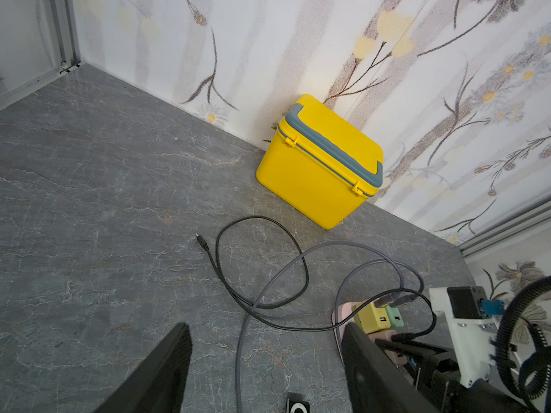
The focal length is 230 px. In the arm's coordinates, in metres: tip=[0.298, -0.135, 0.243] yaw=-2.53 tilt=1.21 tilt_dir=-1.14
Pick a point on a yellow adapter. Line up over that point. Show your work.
Yellow adapter: at (371, 319)
Where the gripper would land: (171, 383)
Offset right in the picture ≈ 0.257 m
Offset up in the picture ≈ 0.076 m
Picture right, in the arm's axes = (cos(yaw), sin(yaw)) = (cos(-2.53), sin(-2.53)) = (-0.819, -0.574)
Picture up, in the arm's axes = (-sin(yaw), cos(yaw)) = (0.574, -0.819)
Move = offset right × picture right + offset up × picture up = 0.257 × (-0.819, -0.574) + 0.076 × (0.574, -0.819) = (-0.167, -0.210) m
Target = tip + move = (0.298, -0.135) + (-0.167, -0.210) = (0.131, -0.345) m
Length of the move = √((-0.167)² + (-0.210)²) = 0.268 m
Lined up to begin with (within 0.02 m)? 0.268 ≥ 0.02, so no
